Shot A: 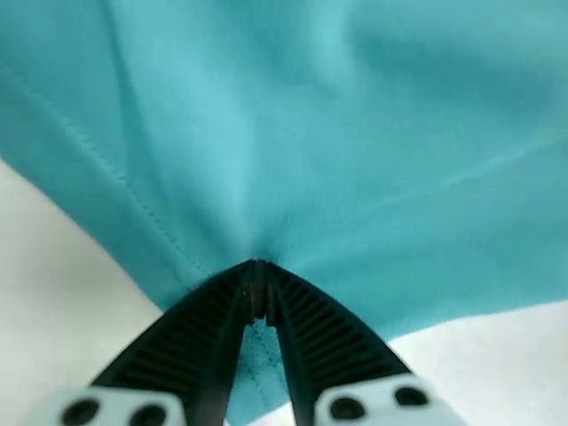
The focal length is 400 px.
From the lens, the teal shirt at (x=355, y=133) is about 12 centimetres away.
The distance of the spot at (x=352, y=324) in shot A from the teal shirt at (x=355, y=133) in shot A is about 6 centimetres.
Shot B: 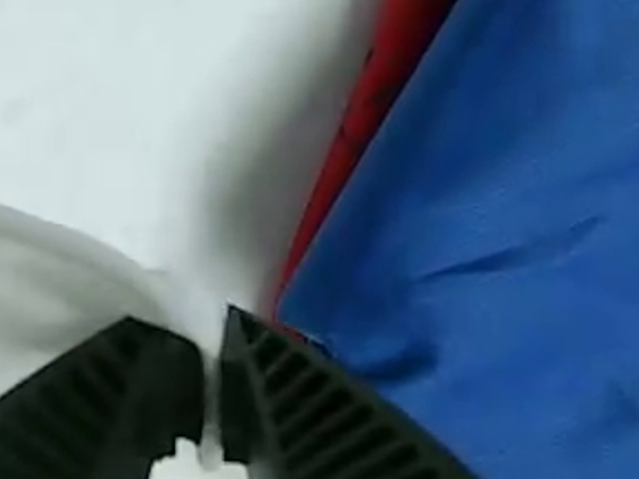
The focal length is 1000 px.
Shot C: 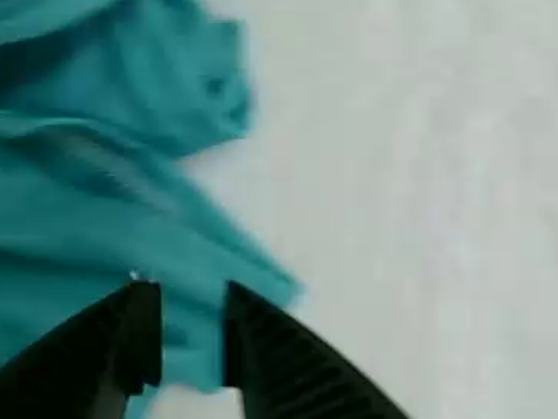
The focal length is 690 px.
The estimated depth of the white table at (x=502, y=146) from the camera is 20 centimetres.
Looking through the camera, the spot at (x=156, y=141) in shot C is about 20 centimetres away.
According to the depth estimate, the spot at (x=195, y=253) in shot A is 13 centimetres from the camera.
